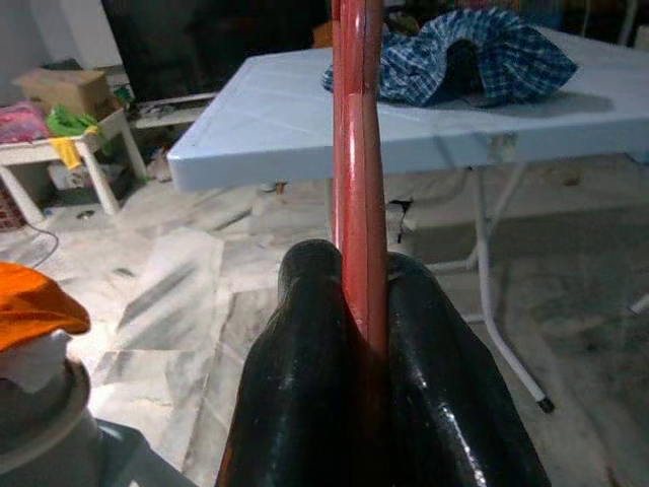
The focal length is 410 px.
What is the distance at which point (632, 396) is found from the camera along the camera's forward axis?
3.119ft

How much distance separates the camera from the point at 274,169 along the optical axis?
0.48m

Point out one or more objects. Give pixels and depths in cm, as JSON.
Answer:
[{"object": "red bar", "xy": [355, 151], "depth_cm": 9.4}]

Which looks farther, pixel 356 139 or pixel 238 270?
pixel 238 270

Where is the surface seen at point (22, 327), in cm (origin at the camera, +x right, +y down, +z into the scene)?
(-33.1, 9.2, 44.2)

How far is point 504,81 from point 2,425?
0.70m

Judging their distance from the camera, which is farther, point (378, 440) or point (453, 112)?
point (453, 112)

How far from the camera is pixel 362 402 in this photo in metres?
0.07

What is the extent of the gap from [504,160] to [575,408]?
0.76m

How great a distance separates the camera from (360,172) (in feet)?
0.30

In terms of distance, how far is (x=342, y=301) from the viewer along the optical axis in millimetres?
73

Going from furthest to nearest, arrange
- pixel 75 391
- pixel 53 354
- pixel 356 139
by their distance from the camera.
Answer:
pixel 75 391, pixel 53 354, pixel 356 139

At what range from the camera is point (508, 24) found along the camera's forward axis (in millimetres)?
458

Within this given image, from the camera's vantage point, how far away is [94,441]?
627mm

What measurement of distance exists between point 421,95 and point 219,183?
0.935 ft

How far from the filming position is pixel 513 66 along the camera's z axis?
48.8 centimetres

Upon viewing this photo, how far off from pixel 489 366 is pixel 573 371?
116.7 cm

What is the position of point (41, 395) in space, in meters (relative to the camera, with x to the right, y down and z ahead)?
(-0.348, 0.186, 0.495)
